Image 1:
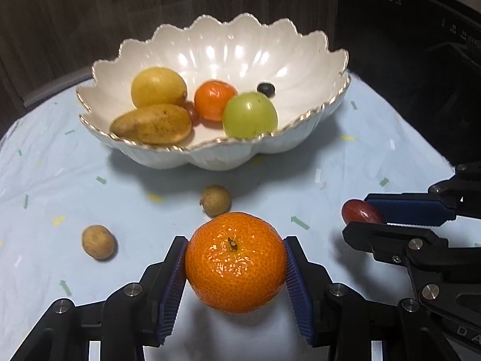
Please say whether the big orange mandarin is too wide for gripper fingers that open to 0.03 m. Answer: yep
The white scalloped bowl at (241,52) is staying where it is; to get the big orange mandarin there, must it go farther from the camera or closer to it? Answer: farther
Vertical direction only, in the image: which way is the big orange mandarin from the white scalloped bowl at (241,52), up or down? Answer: down
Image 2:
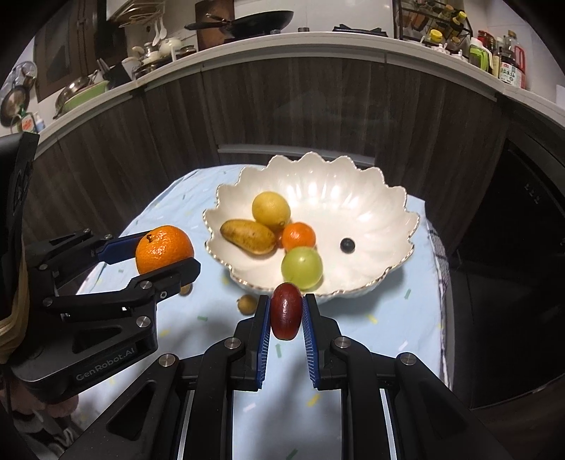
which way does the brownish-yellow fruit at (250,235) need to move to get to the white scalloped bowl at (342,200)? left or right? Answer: right
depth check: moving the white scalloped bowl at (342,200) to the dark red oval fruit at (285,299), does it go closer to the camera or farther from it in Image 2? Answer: closer
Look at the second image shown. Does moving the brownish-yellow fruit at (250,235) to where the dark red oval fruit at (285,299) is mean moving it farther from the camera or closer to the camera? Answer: closer
